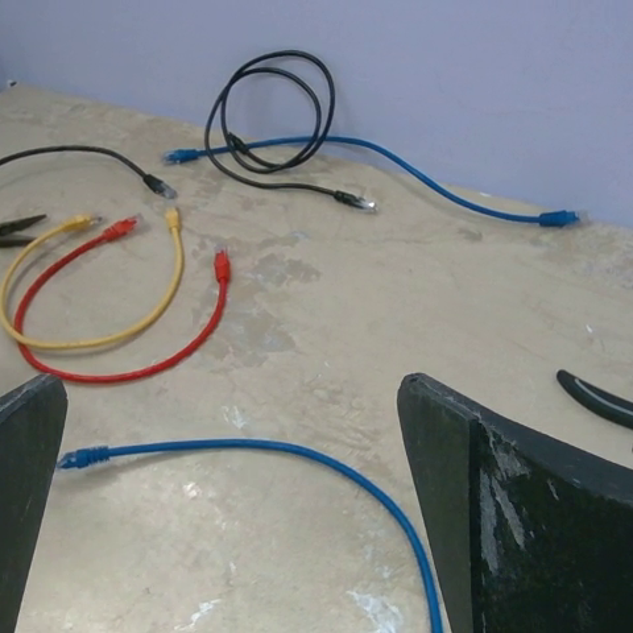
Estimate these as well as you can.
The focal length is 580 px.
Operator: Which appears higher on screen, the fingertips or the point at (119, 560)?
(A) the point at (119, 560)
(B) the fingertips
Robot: (B) the fingertips
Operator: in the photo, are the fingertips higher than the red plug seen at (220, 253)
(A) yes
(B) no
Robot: (B) no
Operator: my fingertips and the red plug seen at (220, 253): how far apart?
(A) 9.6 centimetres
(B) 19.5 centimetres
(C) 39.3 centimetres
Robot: (C) 39.3 centimetres
